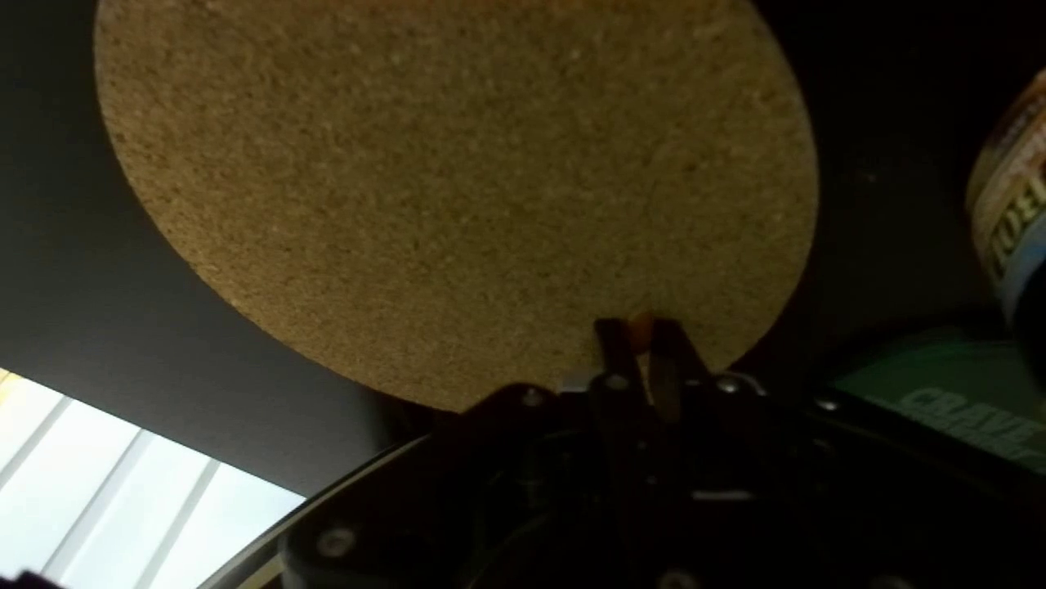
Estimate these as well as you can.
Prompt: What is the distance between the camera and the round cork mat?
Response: 5.8 in

